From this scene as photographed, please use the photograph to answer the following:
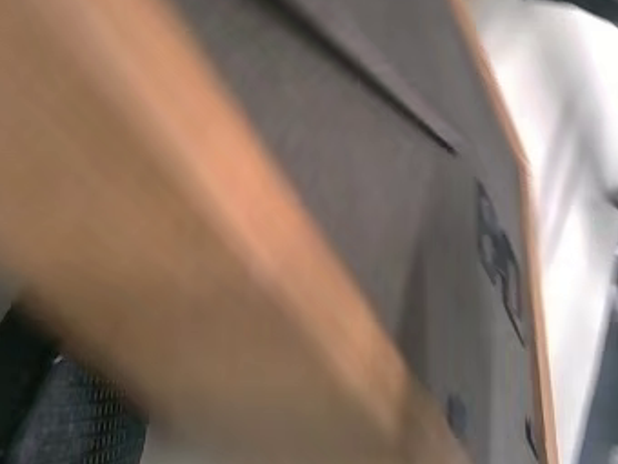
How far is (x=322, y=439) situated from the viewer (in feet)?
0.23

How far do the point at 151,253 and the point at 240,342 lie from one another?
0.035 ft

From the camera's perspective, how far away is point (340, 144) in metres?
0.09

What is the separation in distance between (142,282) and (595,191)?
355mm

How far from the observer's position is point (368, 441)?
7.0 cm

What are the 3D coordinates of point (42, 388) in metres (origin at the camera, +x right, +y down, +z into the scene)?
(-0.023, 0.014, 0.065)

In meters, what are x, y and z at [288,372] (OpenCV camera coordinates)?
(-0.002, 0.012, 0.063)

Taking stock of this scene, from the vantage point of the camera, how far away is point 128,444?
0.08 metres

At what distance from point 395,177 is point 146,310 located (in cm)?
5.2

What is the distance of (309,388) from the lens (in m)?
0.07

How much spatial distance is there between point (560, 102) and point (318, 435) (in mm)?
302

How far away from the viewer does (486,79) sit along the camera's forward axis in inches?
8.40

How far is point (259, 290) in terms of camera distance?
5.8 centimetres

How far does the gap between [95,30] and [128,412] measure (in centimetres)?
4.3

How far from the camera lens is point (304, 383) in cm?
6.4

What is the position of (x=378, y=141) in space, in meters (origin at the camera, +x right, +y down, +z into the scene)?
(0.010, -0.013, 0.104)

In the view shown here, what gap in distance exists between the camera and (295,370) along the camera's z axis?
6.3cm
